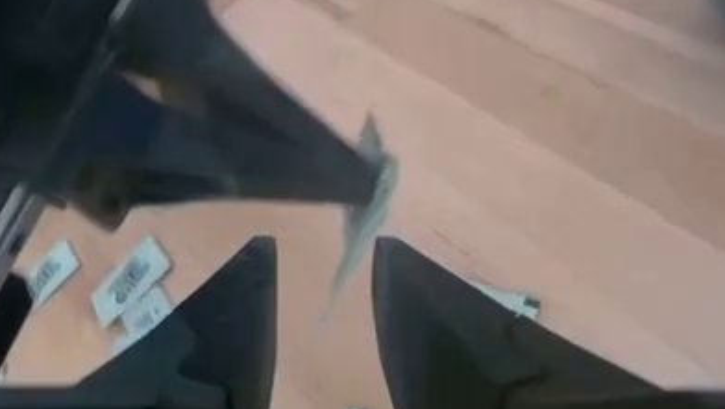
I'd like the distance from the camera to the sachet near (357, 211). 16.6 centimeters.
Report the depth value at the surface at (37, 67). 13.7 centimeters.
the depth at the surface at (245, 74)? 15.5 centimeters.
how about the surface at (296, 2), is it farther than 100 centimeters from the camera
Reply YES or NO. NO.
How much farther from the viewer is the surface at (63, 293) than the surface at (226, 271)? 32.9 centimeters.
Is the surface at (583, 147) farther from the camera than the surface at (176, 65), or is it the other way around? The surface at (583, 147).
